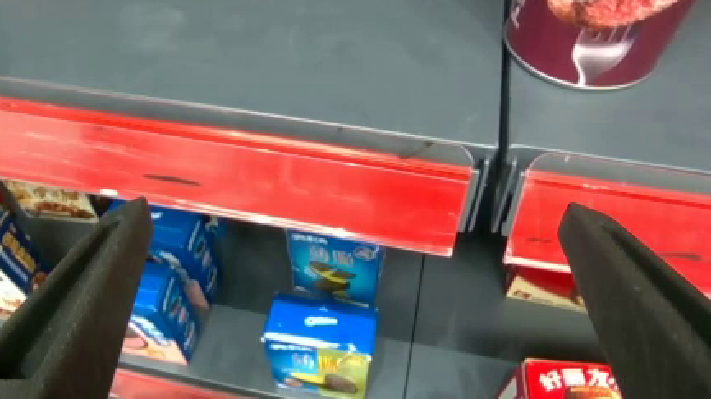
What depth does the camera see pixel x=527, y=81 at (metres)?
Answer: Pixel x=527, y=81 sits 0.231 m from the camera.
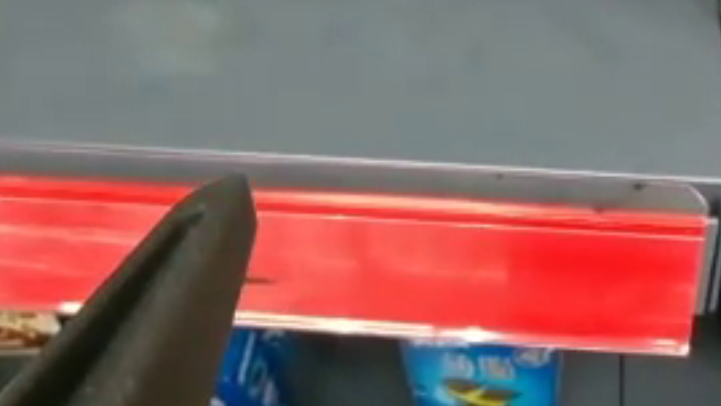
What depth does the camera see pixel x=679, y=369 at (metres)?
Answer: Pixel x=679, y=369 sits 0.595 m from the camera.
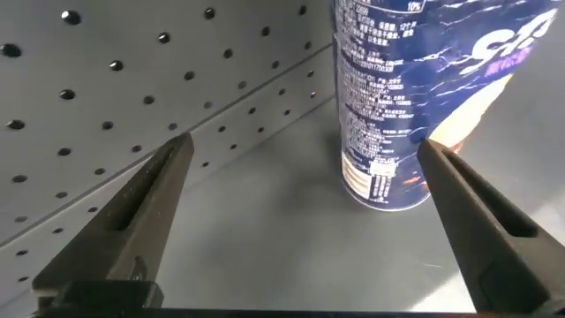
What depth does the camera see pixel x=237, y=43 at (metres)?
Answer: Pixel x=237, y=43 sits 0.155 m from the camera.
